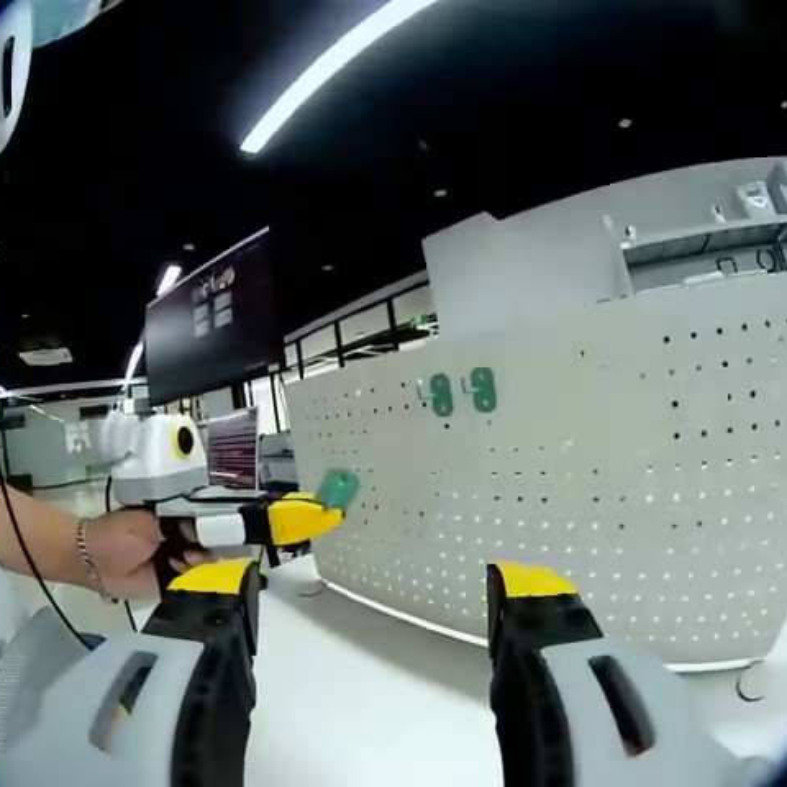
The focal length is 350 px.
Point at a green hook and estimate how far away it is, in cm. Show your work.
Location: (338, 489)
Endpoints: (328, 507), (349, 469)
Size in the image = sqrt((349 - 328)**2 + (507 - 469)**2) = 43 px
Physical size ~ 2.9 cm
Depth = focal length * physical size / size in the image = 350 * 2.9 / 43 = 23.6 cm
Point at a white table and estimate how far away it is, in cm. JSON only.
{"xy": [364, 689], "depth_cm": 29.5}
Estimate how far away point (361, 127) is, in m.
1.79
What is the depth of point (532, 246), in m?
2.41
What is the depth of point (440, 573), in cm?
38.4
